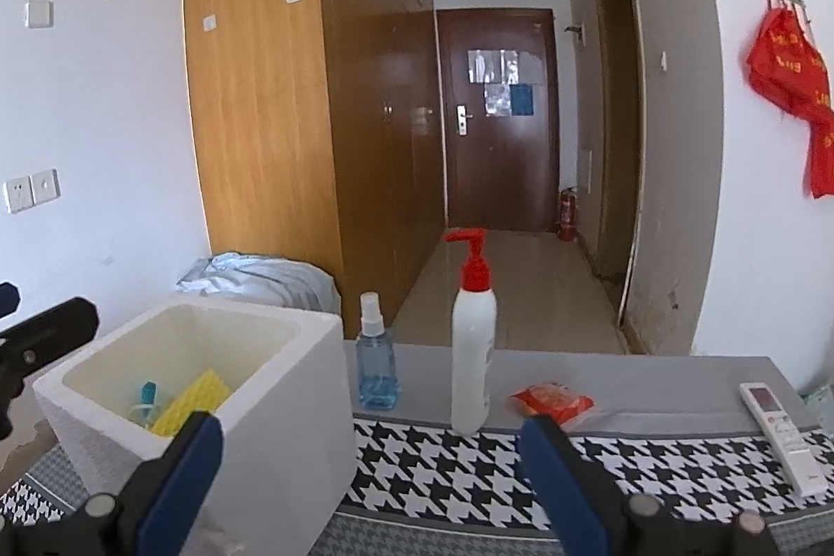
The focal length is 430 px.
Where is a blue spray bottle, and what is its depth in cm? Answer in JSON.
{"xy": [377, 367], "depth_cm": 44.8}
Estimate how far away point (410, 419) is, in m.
0.442
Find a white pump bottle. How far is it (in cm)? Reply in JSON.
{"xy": [471, 342], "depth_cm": 37.0}
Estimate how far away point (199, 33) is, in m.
1.316
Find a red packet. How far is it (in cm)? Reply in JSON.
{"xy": [551, 402], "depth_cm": 40.6}
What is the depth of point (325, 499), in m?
0.313
